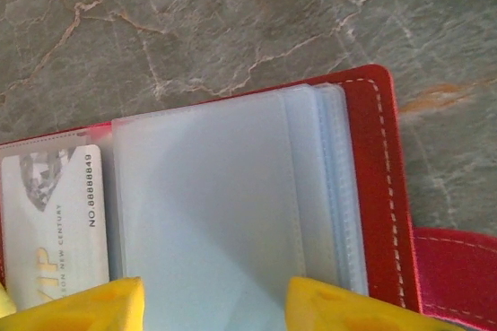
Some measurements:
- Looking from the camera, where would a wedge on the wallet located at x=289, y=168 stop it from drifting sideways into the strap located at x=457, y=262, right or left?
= right
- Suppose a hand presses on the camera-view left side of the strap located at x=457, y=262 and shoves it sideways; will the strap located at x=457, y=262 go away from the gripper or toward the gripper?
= away from the gripper
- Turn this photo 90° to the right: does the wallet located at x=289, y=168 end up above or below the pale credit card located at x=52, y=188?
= below
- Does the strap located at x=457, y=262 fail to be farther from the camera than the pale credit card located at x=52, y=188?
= yes
